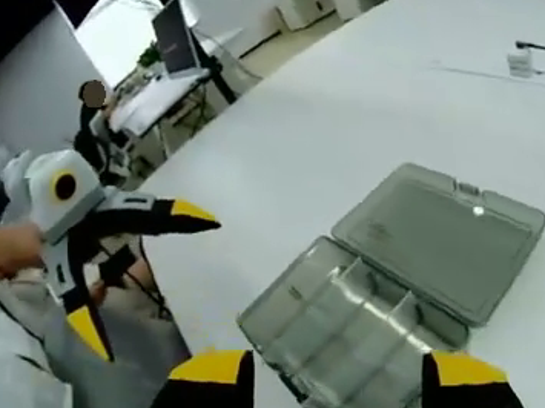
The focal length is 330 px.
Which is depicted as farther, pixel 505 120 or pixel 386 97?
pixel 386 97

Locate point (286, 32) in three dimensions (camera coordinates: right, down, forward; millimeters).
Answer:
(116, -2796, 4812)

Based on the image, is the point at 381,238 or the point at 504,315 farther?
the point at 381,238

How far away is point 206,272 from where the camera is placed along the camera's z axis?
42.7 cm

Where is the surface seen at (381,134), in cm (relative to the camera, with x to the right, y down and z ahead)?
(15.0, -9.9, 43.0)

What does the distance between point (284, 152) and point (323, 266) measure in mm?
269

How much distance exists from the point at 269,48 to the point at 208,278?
476.9 centimetres

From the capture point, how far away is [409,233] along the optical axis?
0.267 metres

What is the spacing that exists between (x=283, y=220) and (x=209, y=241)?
12.6cm

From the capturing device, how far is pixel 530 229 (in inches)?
7.77

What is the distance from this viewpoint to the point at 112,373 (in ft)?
0.888

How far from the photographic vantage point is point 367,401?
0.211 metres

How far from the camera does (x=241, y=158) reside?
23.57 inches

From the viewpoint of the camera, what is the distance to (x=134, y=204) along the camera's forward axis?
296mm

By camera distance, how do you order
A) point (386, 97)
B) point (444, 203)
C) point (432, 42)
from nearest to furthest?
point (444, 203) → point (386, 97) → point (432, 42)

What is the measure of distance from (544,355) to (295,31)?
5.244 metres

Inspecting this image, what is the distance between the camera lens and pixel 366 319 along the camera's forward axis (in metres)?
0.261
